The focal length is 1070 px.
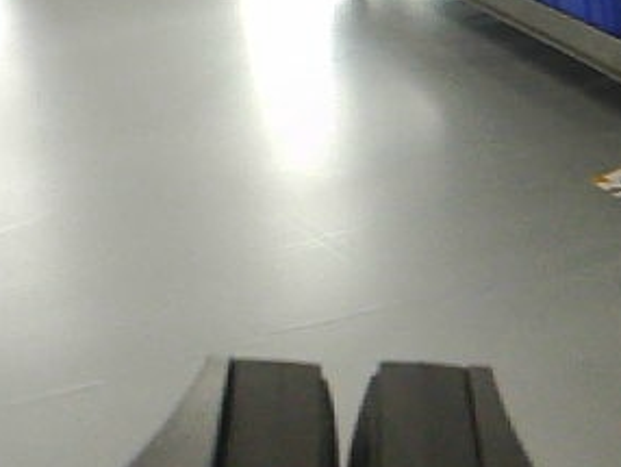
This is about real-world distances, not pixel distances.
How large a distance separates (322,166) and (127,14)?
1300 mm

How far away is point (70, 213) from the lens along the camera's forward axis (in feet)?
7.061

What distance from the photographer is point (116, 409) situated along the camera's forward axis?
1.607m

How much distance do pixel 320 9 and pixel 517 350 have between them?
179.3cm

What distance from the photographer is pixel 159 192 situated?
2203 millimetres

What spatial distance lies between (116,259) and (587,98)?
117.6 centimetres

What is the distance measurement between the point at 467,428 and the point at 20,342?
5.703 feet

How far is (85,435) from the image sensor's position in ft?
5.124

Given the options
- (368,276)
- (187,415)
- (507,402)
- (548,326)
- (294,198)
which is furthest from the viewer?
(294,198)

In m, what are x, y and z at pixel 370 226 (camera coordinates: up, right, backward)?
(0.013, 0.113, -2.016)

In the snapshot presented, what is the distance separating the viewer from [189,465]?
10.4 centimetres

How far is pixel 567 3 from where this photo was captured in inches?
89.92

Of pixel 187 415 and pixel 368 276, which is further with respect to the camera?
pixel 368 276

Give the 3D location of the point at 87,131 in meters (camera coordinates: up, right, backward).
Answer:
(0.241, -0.521, -2.506)

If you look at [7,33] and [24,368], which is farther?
[7,33]

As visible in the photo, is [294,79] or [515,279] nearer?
[515,279]

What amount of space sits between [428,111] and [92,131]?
0.788 metres

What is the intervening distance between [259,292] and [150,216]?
1.233 ft

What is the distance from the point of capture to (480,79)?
103.73 inches

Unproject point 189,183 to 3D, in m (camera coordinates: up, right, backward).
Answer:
(0.106, -0.251, -2.235)

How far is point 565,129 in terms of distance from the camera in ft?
7.679

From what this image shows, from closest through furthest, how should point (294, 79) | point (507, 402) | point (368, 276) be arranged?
point (507, 402) < point (368, 276) < point (294, 79)

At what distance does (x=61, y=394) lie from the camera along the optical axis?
1.646m
